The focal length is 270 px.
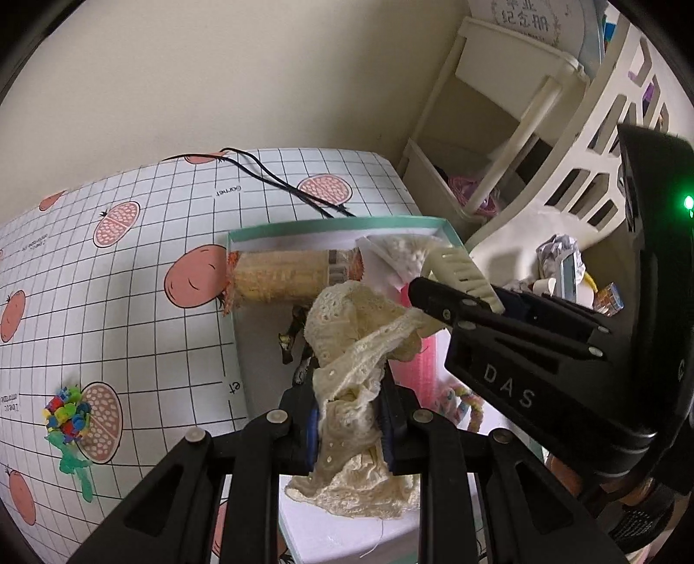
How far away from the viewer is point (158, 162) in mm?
268

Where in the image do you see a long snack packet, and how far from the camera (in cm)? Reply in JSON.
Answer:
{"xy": [282, 276], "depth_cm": 16.9}

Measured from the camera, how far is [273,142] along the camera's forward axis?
1.253ft

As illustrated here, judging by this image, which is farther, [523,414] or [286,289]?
[286,289]

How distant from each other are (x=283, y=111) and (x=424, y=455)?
0.449 m

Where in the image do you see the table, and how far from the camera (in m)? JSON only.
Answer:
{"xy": [130, 269], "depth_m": 0.197}

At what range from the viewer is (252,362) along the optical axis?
0.620 feet

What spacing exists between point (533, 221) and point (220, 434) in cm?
37.1

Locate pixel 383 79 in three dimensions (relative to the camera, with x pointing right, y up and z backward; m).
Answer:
(0.063, 0.350, -0.316)

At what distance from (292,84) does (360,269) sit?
334 mm

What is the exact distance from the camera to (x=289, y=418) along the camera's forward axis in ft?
0.250

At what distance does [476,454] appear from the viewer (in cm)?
6.2

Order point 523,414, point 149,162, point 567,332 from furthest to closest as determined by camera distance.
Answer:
1. point 149,162
2. point 567,332
3. point 523,414

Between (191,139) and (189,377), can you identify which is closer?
(189,377)

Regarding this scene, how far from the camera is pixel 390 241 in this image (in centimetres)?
23.9

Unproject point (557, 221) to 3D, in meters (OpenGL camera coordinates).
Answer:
(0.297, 0.107, -0.272)

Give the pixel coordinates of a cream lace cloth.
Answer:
(347, 378)

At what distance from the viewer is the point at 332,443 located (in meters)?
0.087

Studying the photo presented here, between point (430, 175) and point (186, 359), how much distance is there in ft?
1.376

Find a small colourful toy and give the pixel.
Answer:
[67, 412]

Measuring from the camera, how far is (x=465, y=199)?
395 mm
